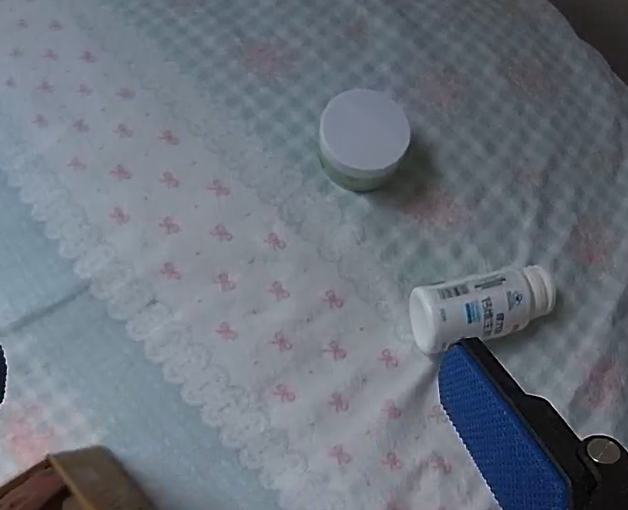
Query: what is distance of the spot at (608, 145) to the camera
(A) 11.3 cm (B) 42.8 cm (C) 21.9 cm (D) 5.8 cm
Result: B
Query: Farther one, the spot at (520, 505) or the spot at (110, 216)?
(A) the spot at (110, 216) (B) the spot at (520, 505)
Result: A
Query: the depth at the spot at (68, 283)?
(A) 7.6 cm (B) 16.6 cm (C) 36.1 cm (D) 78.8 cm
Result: C
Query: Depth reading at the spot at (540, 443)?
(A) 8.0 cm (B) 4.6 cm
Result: A
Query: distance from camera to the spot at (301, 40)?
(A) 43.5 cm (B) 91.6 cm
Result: A
